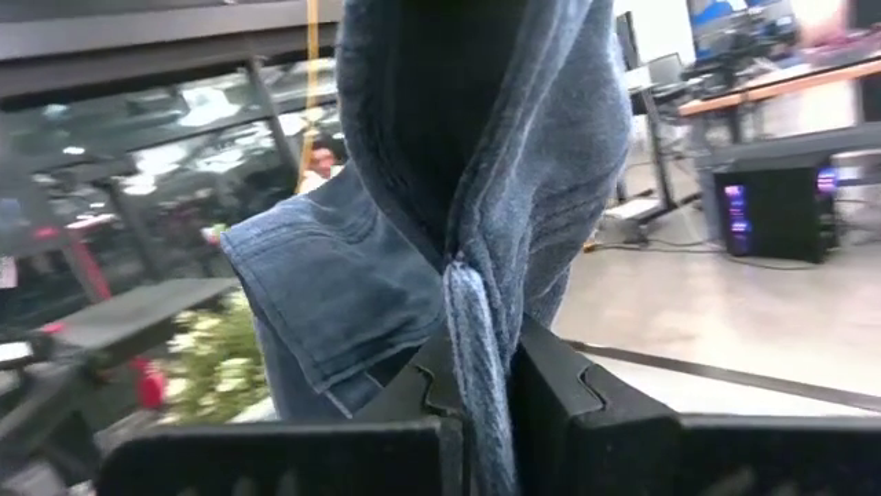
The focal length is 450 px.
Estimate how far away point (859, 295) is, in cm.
183.9
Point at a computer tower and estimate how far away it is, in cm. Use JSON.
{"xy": [775, 192], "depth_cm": 221.2}
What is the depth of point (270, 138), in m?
3.680
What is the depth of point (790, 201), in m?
2.169
